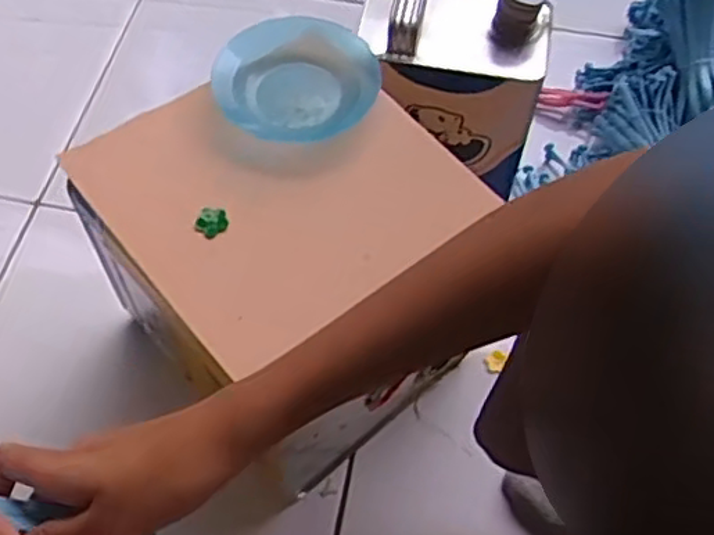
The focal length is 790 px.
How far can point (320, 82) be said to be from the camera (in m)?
0.62

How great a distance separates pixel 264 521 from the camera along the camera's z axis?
68.7cm

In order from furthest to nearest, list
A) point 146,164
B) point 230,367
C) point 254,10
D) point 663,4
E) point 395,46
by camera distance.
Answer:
point 254,10 → point 663,4 → point 395,46 → point 146,164 → point 230,367

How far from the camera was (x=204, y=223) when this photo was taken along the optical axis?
557 millimetres

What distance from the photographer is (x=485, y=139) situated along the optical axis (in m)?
0.71

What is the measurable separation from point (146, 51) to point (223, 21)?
13.5 centimetres

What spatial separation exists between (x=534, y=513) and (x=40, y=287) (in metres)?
0.58

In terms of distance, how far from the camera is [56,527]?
1.119 feet

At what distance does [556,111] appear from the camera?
91.8 centimetres

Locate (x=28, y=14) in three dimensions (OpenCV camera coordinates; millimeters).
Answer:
(-456, -351, 1093)

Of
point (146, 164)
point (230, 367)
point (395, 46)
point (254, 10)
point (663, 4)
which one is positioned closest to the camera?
point (230, 367)

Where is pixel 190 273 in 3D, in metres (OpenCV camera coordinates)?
(-0.114, 0.004, 0.542)

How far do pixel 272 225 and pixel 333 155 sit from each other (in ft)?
0.23

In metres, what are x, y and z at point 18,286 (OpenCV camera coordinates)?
(-0.376, 0.021, 0.876)

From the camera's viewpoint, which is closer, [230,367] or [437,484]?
[230,367]

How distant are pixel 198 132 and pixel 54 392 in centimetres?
47.9

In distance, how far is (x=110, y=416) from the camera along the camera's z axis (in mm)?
946

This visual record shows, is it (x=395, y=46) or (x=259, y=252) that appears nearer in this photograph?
(x=259, y=252)

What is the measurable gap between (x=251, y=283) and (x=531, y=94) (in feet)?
0.95

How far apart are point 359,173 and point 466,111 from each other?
15.9 centimetres

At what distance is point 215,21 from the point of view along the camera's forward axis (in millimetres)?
1088

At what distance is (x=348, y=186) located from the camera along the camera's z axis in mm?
577

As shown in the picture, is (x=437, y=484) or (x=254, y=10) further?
(x=254, y=10)
